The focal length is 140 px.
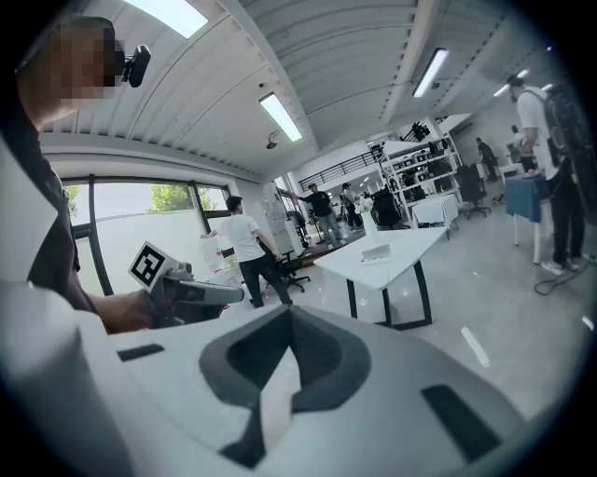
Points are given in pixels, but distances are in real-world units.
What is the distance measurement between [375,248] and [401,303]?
0.962 metres

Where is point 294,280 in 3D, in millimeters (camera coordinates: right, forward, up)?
(41, 2575, -808)

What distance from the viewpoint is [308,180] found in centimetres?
577.2

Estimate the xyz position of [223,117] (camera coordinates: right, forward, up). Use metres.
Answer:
(-0.964, 1.499, 1.693)

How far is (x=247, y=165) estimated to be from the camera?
10.323 feet

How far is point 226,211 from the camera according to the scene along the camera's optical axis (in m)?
2.974

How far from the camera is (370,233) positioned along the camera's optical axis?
1.008 meters

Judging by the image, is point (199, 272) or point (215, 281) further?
point (199, 272)

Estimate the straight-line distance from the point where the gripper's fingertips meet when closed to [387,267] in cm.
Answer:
64.3

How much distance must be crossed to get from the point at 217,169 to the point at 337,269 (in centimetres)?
284.6

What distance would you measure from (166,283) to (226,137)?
2.635 m

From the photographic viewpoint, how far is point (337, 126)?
2638 millimetres

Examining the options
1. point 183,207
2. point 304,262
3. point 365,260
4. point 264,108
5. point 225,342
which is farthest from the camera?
point 304,262

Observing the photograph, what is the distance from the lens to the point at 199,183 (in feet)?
7.845

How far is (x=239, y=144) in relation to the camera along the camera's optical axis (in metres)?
2.258

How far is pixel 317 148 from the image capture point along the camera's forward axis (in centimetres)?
308.3

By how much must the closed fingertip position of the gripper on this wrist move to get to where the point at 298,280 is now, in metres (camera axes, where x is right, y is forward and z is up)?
(0.122, 2.546, -0.779)

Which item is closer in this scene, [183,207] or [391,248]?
[391,248]

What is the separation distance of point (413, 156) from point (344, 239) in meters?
2.698

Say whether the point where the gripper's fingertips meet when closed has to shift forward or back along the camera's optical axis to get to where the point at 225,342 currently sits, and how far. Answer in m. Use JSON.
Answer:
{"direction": "back", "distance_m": 0.048}

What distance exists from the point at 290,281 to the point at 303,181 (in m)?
4.619

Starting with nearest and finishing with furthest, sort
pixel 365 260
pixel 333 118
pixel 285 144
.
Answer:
pixel 365 260 < pixel 333 118 < pixel 285 144

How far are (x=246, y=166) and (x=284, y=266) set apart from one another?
261.0cm

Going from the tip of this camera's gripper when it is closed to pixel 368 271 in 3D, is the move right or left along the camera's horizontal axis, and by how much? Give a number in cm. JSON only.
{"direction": "right", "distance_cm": 37.5}

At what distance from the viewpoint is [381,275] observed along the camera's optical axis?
536mm

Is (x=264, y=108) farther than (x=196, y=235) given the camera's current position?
No

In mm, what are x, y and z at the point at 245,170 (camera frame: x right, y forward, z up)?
(-1191, 3326, 1756)
